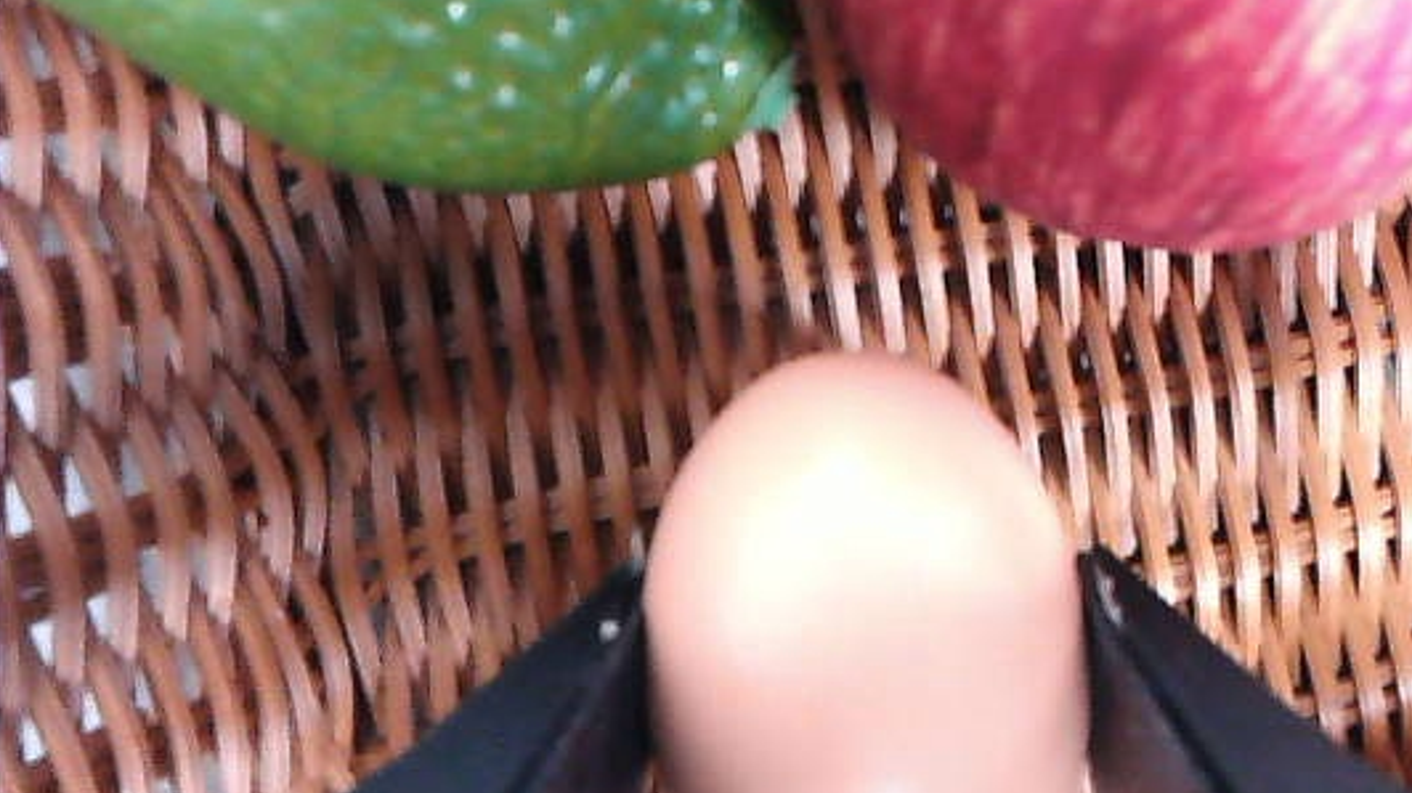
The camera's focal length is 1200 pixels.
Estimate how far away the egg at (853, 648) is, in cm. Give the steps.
Actual span ~ 3.8 cm
Endpoints: (651, 648), (1081, 648)
Apparent span = 1081 - 651 = 430 px
Depth = focal length * actual span / apparent span = 1200 * 3.8 / 430 = 10.6 cm
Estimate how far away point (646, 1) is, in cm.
10.0
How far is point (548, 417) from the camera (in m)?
0.140
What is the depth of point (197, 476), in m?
0.125
